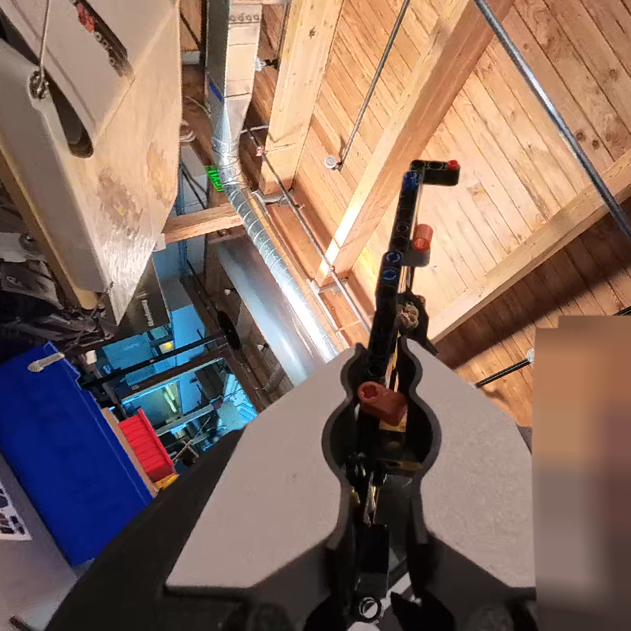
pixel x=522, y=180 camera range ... 2.77 m
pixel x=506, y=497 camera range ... 0.07 m
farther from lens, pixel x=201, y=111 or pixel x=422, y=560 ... pixel x=201, y=111
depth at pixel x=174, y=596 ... 0.06 m
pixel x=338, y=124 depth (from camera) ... 4.26 m
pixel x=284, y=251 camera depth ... 4.75 m
